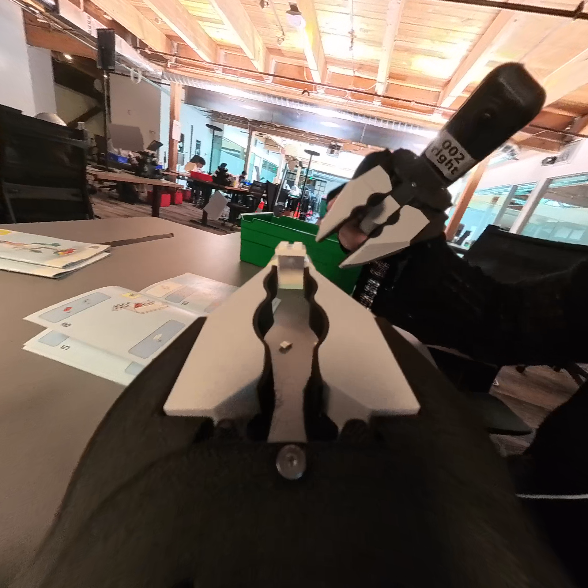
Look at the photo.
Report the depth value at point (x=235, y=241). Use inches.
29.1 in.
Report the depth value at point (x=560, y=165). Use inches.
183.8 in.
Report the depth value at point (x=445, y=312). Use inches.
13.6 in.
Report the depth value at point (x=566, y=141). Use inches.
183.9 in.
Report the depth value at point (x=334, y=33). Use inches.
159.5 in.
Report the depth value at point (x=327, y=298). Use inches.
4.1 in.
